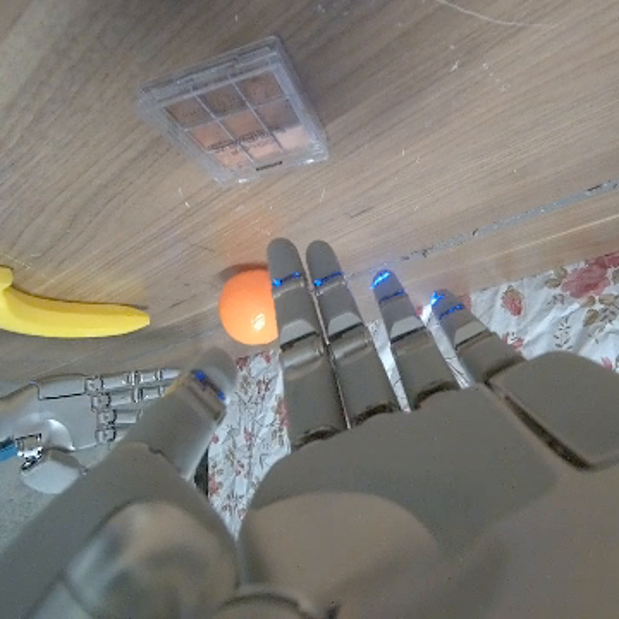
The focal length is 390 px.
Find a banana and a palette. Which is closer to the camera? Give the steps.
Banana: at (57, 308), depth ≈ 39.7 cm
Palette: at (238, 126), depth ≈ 19.6 cm
Compare the depths: 19.6 < 39.7
Closer to the camera: palette
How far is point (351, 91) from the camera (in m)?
0.199
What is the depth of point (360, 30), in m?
0.167
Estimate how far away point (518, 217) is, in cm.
38.8
